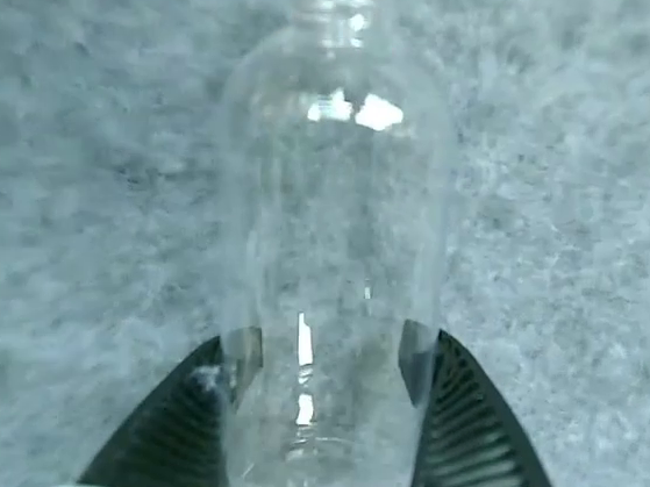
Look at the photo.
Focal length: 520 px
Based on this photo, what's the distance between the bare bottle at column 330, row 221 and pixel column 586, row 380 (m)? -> Approximately 0.077 meters.
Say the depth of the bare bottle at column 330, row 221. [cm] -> Approximately 11.5 centimeters.
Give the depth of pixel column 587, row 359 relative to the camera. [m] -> Approximately 0.128 meters.
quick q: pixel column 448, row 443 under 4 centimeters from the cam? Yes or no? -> No.
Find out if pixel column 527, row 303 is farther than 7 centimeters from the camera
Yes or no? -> Yes.
